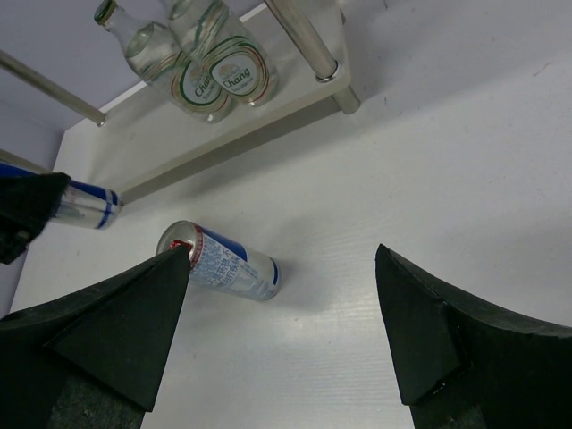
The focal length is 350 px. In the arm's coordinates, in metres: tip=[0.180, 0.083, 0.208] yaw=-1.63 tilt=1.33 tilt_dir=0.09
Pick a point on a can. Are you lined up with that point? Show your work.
Can: pixel (227, 267)
Going straight down, the gripper lands at: (413, 313)
Gap right in the image ~ -0.140 m
Gap up in the image ~ 0.040 m
Image right, in the arm's axes = (cos(yaw), sin(yaw)) = (cos(-1.63), sin(-1.63)) = (-0.059, -0.998)
Image up, in the arm's axes = (-sin(yaw), cos(yaw)) = (0.998, -0.059)
Move = gap right * image right + gap up * image up = -0.140 * (-0.059, -0.998) + 0.040 * (0.998, -0.059) = (0.048, 0.137) m
Target = tip + move = (0.180, 0.083) + (0.048, 0.137) = (0.228, 0.220) m
Length of the move = sqrt(0.048**2 + 0.137**2) = 0.145 m
Lined up (within 0.02 m)? 0.145 >= 0.02, so no
